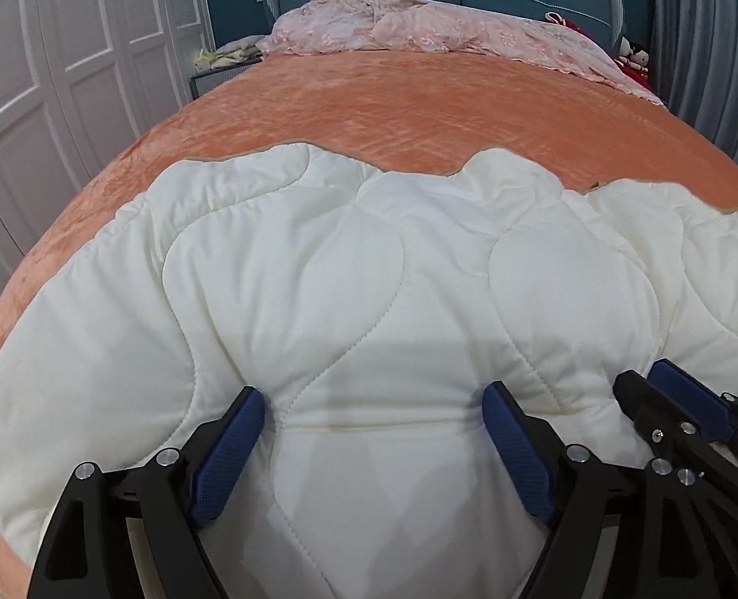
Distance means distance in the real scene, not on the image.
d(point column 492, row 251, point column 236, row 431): 120 mm
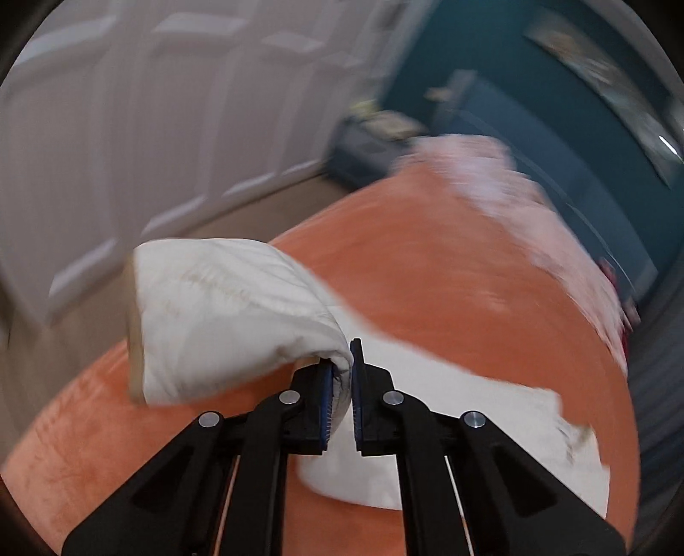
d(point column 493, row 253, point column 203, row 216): 1046 mm
